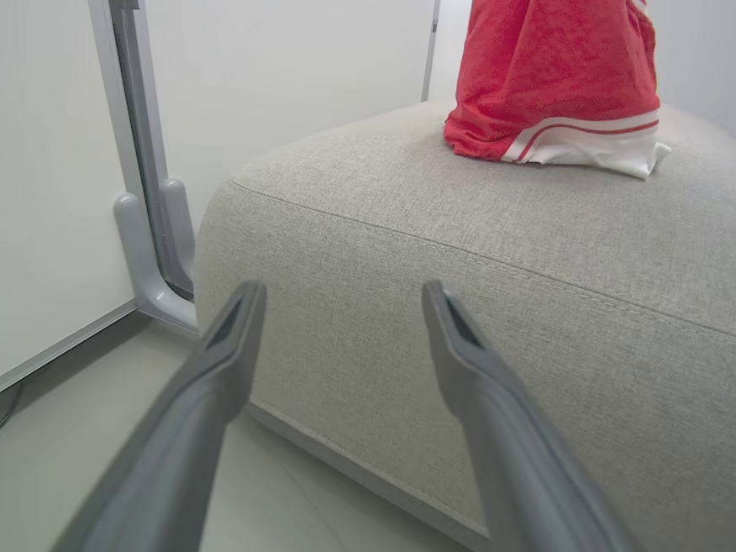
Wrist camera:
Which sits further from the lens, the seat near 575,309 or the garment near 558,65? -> the garment
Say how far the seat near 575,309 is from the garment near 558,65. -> 7 inches
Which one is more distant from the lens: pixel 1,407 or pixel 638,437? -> pixel 1,407
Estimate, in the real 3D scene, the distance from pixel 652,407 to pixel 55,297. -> 24 inches
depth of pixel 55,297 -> 20 inches
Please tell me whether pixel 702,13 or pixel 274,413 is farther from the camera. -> pixel 702,13
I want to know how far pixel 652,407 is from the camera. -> 9 inches
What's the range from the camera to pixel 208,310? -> 16 inches
